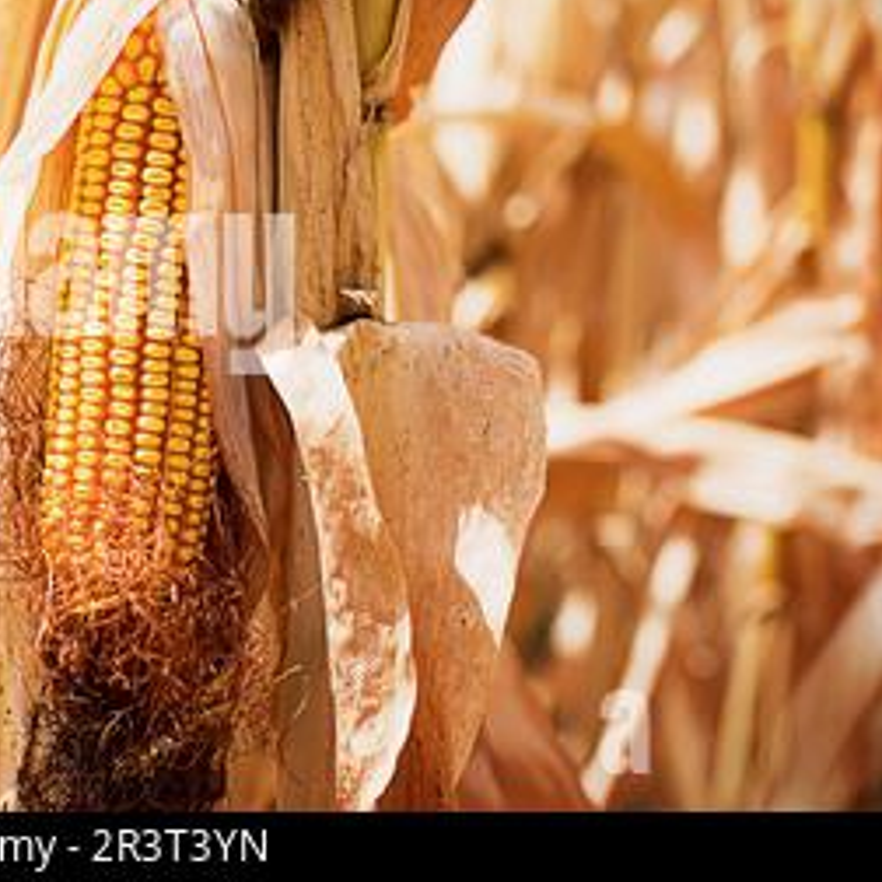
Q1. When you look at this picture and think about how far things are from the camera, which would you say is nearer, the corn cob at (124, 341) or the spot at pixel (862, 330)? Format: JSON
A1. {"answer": "corn cob at (124, 341)"}

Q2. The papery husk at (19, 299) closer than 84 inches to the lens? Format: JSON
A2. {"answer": true}

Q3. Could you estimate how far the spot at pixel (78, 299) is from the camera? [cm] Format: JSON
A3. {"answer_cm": 107.0}

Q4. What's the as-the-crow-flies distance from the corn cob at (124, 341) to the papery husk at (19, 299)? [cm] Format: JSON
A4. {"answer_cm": 3.6}

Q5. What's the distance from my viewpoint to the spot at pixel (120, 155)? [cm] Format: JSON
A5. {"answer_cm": 107.7}

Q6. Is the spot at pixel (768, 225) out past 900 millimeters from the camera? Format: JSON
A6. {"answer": true}

